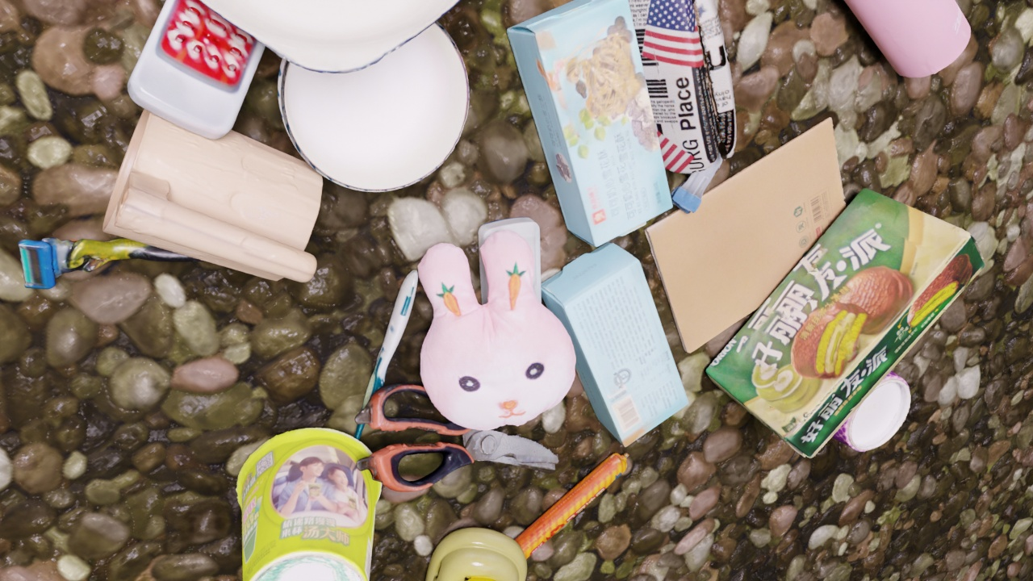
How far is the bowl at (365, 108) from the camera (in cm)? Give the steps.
Opposite edges: (288, 135), (469, 90)
Actual size ≈ 12.0 cm
Size in pixels = √((469 − 288)² + (135 − 90)²) = 187 px
Focal length ≈ 740 px
Depth = focal length × actual size ÷ size in pixels = 740 × 12.0 ÷ 187 = 47.5 cm
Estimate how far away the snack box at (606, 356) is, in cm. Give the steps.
Opposite edges: (579, 257), (657, 426)
Actual size ≈ 16.3 cm
Size in pixels = √((657 − 579)² + (426 − 257)²) = 186 px
Depth = focal length × actual size ÷ size in pixels = 740 × 16.3 ÷ 186 = 64.8 cm
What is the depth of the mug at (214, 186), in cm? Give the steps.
Opposite edges: (120, 167), (314, 223)
Actual size ≈ 11.9 cm
Size in pixels = √((314 − 120)² + (223 − 167)²) = 202 px
Depth = focal length × actual size ÷ size in pixels = 740 × 11.9 ÷ 202 = 43.6 cm
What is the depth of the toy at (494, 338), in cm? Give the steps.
Opposite edges: (494, 231), (494, 429)
Actual size ≈ 15.3 cm
Size in pixels = 429 − 231 = 198 px
Depth = focal length × actual size ÷ size in pixels = 740 × 15.3 ÷ 198 = 57.2 cm
